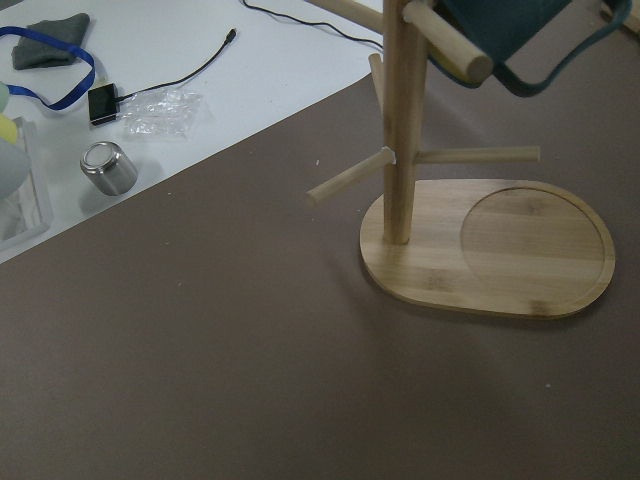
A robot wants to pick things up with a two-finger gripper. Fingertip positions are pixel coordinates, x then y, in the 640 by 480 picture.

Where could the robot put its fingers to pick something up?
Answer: [[85, 186], [135, 155]]

